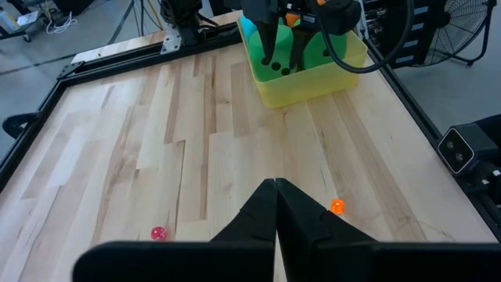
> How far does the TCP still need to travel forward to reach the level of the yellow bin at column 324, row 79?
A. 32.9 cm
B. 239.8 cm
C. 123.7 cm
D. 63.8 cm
A
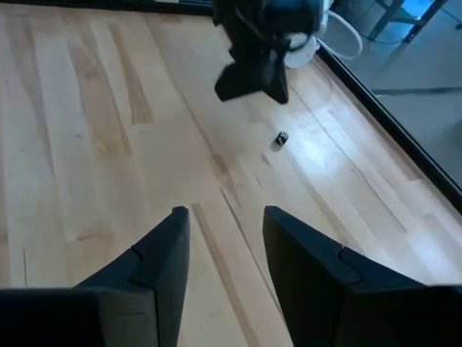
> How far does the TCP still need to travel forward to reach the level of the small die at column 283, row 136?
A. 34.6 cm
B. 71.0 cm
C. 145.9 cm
A
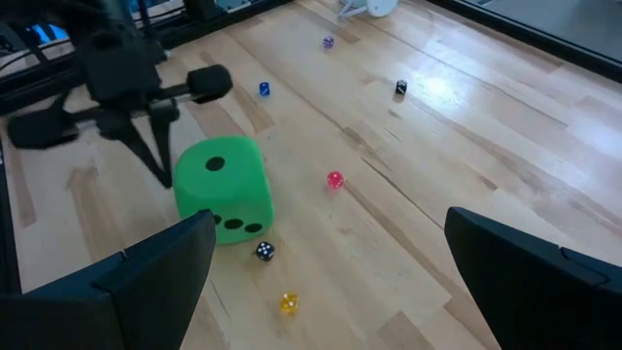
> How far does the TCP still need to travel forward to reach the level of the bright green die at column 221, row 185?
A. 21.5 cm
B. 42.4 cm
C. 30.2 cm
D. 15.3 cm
D
